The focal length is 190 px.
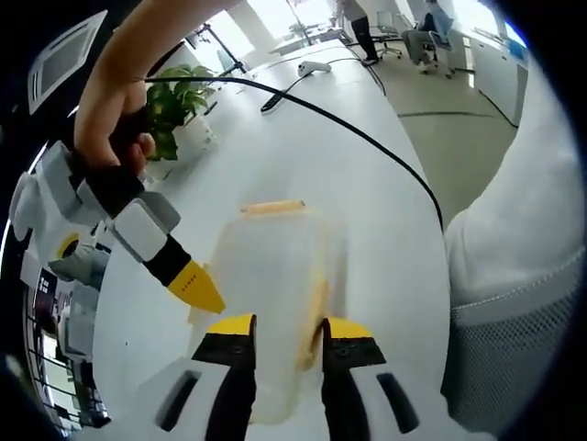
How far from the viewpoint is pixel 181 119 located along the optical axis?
419mm

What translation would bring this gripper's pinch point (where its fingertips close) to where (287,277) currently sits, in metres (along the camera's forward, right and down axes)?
(0.088, -0.002, 0.005)

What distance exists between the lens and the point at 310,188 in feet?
0.854

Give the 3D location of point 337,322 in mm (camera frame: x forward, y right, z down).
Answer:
(98, 26, 54)

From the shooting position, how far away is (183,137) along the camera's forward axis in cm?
43.9

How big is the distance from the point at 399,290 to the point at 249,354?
0.144 m

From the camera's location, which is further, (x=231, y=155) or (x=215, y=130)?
(x=215, y=130)

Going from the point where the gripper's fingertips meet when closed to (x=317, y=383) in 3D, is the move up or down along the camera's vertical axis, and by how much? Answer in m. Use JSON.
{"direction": "down", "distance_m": 0.098}

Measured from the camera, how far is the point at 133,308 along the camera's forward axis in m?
0.340

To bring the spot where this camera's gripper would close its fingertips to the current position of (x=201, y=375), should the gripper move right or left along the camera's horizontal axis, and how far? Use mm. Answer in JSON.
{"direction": "left", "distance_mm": 30}

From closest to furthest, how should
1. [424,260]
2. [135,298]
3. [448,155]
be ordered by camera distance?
[424,260], [135,298], [448,155]

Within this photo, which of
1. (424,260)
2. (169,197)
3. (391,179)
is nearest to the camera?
(424,260)

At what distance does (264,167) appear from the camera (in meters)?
0.333

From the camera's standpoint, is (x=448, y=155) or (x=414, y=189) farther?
(x=448, y=155)

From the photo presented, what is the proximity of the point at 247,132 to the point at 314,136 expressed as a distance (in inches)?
8.74

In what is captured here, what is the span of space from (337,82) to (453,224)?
476 mm

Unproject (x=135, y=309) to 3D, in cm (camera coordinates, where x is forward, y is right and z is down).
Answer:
(33.3, -38.9, 20.4)

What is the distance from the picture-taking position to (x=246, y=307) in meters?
0.214

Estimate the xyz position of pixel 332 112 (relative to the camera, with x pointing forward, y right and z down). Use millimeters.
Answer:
(338, 83, -231)

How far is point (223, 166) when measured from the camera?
0.412m

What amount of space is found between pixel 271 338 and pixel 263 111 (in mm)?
531

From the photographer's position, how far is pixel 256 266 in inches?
9.30

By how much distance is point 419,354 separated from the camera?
0.378 feet

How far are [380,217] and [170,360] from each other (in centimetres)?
38.0

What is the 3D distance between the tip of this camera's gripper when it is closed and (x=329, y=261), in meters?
0.087

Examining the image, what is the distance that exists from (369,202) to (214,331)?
200mm

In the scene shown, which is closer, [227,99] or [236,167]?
[236,167]
